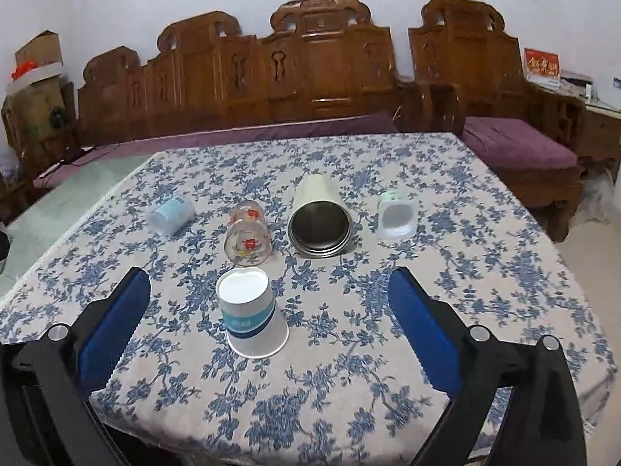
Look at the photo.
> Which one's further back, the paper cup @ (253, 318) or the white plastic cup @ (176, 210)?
the white plastic cup
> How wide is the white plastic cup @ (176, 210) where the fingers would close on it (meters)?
about 0.054 meters
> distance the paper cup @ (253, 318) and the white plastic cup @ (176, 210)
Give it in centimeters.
about 30.1 centimeters
